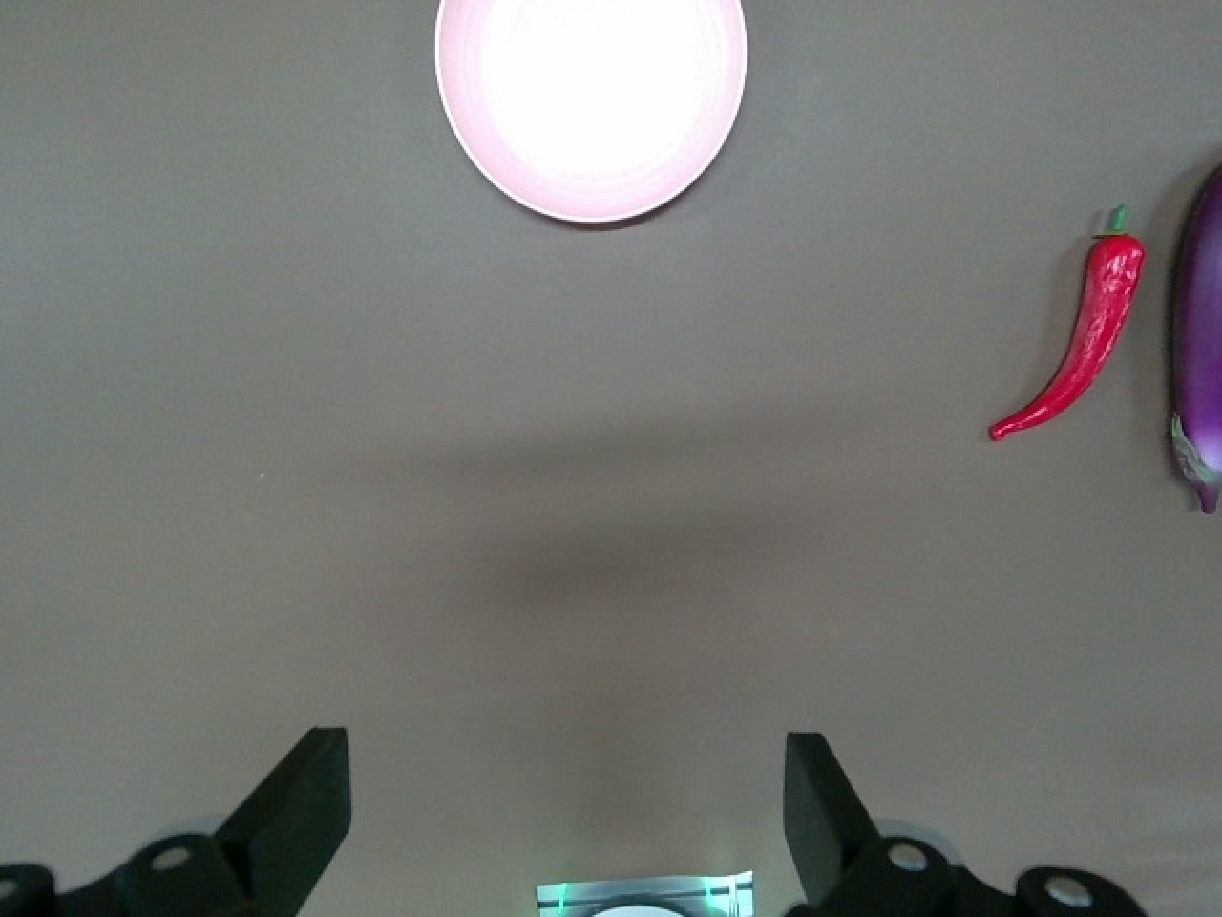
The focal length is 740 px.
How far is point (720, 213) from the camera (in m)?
0.512
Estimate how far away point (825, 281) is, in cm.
52.4
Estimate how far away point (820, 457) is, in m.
0.556
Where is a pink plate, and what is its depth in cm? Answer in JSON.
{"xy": [590, 107], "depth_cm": 48.8}
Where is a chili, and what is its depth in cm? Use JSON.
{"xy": [1079, 344], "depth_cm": 52.3}
